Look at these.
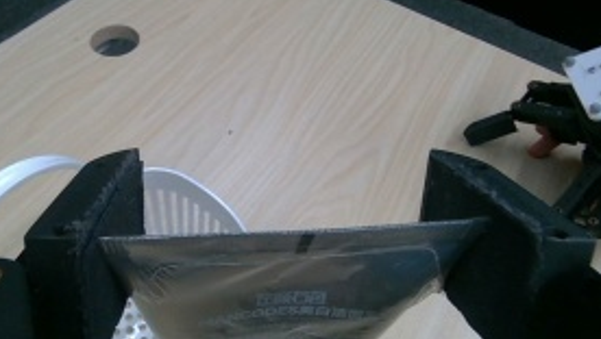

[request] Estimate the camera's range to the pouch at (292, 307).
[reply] 78 mm.
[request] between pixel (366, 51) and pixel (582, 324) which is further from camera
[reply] Pixel (366, 51).
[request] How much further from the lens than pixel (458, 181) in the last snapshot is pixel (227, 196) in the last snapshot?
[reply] 284 mm.
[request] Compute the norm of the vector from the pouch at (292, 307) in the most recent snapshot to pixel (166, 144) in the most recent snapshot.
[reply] 341 mm.
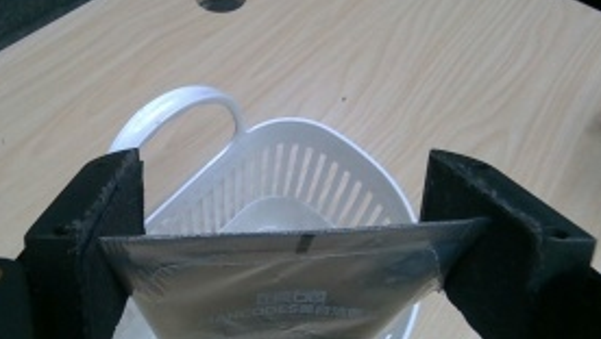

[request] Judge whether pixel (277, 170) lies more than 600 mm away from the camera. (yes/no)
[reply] No.
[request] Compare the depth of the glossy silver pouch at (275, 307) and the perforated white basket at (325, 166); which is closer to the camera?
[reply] The glossy silver pouch.
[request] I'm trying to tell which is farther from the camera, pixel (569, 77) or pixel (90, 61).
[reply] Pixel (569, 77).
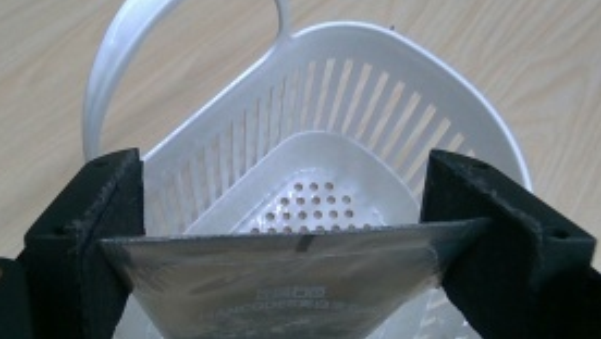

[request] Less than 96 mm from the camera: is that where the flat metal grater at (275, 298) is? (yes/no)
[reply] Yes.
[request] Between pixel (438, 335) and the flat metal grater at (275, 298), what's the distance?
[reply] 124 mm.
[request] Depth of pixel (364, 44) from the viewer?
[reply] 196 mm.
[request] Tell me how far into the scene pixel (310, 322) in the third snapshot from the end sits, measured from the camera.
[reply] 82 mm.
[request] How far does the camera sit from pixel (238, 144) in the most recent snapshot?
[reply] 201 mm.
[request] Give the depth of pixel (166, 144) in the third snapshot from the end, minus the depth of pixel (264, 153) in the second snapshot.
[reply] 142 mm.
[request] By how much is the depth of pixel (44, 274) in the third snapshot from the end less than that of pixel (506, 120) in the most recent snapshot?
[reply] 245 mm.
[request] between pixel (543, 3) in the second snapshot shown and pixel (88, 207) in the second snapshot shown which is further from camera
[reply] Pixel (543, 3) in the second snapshot shown.
